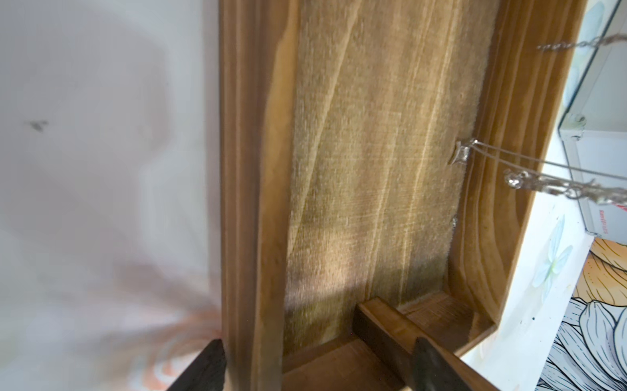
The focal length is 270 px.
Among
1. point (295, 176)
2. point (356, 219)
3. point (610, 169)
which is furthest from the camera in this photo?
point (610, 169)

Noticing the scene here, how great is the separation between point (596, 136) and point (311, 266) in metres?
0.264

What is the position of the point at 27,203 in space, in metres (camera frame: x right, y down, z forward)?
(-0.069, 0.002, 0.067)

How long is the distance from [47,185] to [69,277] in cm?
2.4

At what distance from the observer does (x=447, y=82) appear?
0.134 meters

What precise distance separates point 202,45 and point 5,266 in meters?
0.072

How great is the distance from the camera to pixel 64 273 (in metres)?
0.074

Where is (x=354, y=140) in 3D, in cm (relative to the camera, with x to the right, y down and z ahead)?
(1.7, -2.1, 11.1)

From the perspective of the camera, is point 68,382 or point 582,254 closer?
point 68,382

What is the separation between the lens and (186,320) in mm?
95

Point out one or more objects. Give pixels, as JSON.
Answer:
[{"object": "chains", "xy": [594, 192]}, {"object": "tray", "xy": [253, 179]}]

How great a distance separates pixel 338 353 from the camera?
0.400 ft

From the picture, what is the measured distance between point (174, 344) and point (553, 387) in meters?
0.683

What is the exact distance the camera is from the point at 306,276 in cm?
11.4

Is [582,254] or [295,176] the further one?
[582,254]

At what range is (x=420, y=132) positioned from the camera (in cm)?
13.1

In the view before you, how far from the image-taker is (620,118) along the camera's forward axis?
7.93 inches

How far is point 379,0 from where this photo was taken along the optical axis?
0.338 feet
